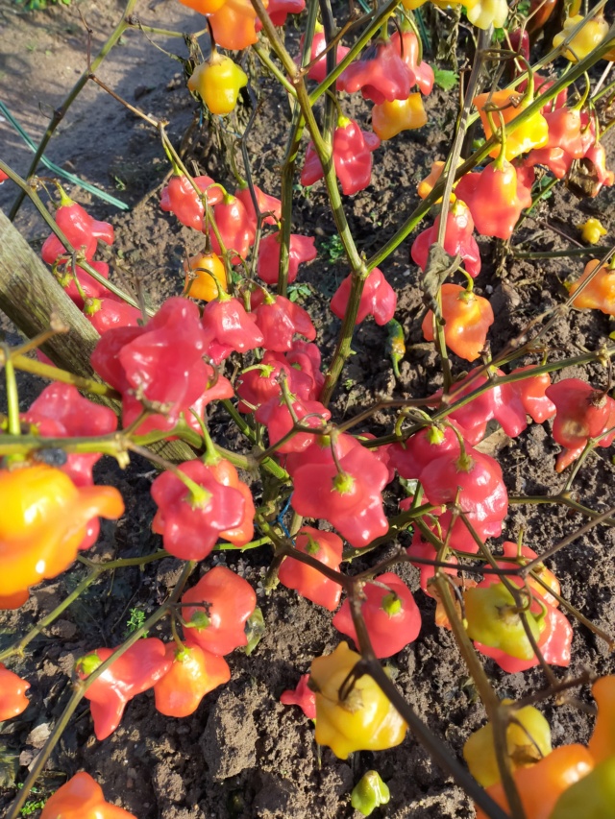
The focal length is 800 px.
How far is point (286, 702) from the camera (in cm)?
57.7
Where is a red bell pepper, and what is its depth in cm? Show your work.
Location: (344, 493)
Edges: (298, 456), (387, 525)
Size in pixels = √((387 − 298)² + (525 − 456)²) = 113 px
Physical size ≈ 5.6 cm
Distance = focal length × physical size / size in pixels = 800 × 5.6 / 113 = 39.6 cm
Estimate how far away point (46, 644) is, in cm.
64.3
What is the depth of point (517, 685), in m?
0.583
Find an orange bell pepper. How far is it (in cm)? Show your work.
Location: (462, 321)
Edges: (454, 284), (471, 360)
Size in pixels = √((471 − 454)² + (360 − 284)²) = 78 px
Physical size ≈ 4.9 cm
Distance = focal length × physical size / size in pixels = 800 × 4.9 / 78 = 50.3 cm
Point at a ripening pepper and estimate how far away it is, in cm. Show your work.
Location: (354, 708)
Edges: (319, 657), (379, 750)
Size in pixels = √((379 − 319)² + (750 − 657)²) = 111 px
Physical size ≈ 5.3 cm
Distance = focal length × physical size / size in pixels = 800 × 5.3 / 111 = 38.2 cm
